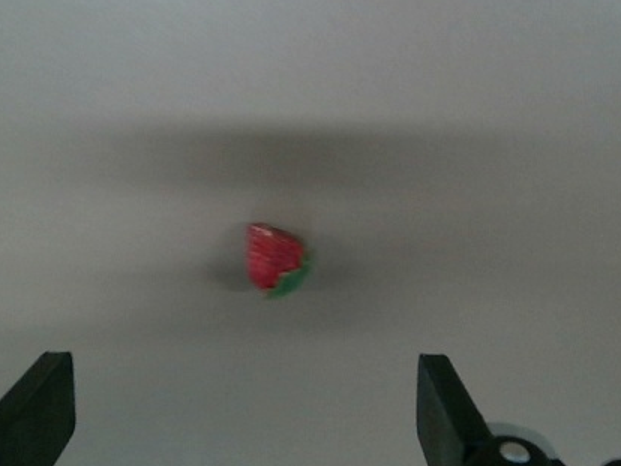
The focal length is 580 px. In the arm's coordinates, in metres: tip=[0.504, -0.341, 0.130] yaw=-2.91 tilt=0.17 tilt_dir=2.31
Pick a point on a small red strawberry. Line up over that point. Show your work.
Small red strawberry: pixel (276, 256)
Spot straight below the gripper: (240, 208)
Error right in the picture ≈ 0.016 m
Error up in the picture ≈ -0.018 m
Picture right, in the arm's axes = (cos(yaw), sin(yaw)) = (cos(-2.91), sin(-2.91)) = (-0.973, -0.230)
Picture up, in the arm's axes = (-sin(yaw), cos(yaw)) = (0.230, -0.973)
Move = error right · picture right + error up · picture up = 0.016 · (-0.973, -0.230) + (-0.018) · (0.230, -0.973) = (-0.020, 0.014) m
New position = tip + move = (0.504, -0.341) + (-0.020, 0.014) = (0.484, -0.327) m
Length of the move = √((-0.020)² + 0.014²) = 0.024 m
Lined up already (within 0.02 m)? 0.024 ≥ 0.02, so no
